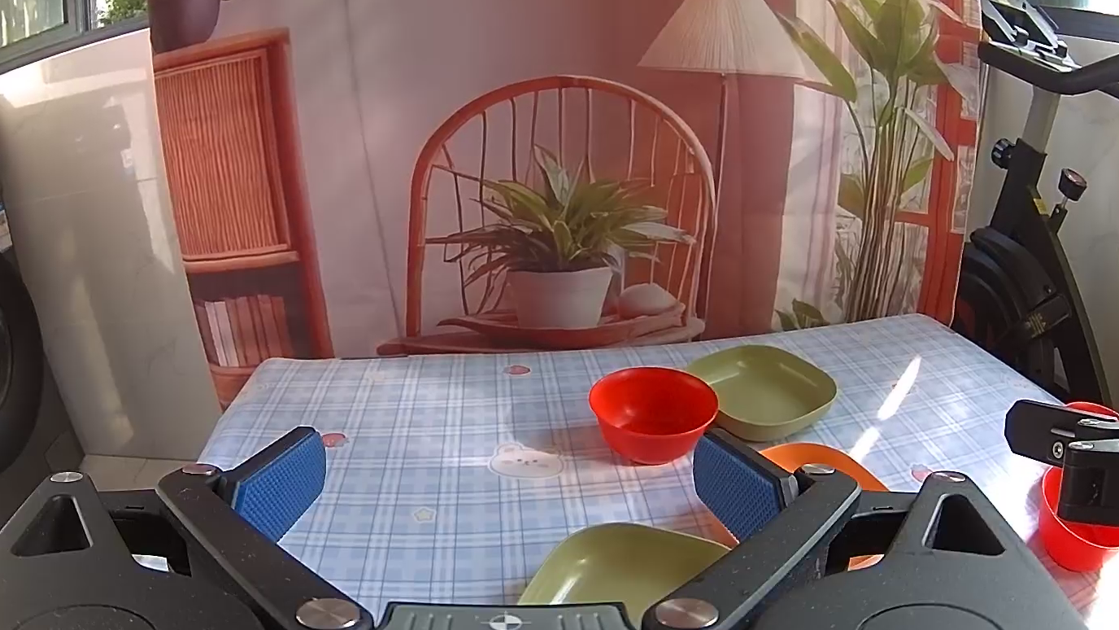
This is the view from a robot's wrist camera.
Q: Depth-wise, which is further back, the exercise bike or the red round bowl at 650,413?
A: exercise bike
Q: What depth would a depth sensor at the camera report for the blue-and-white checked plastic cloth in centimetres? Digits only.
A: 54.4
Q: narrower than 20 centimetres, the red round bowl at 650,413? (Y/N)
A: Y
